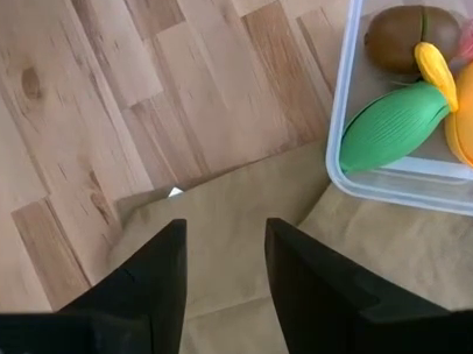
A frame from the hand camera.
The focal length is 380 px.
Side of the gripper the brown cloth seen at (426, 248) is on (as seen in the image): right
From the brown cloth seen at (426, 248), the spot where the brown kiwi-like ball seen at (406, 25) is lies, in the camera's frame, 4.5 centimetres left, 17.6 centimetres up and 4.8 centimetres back.
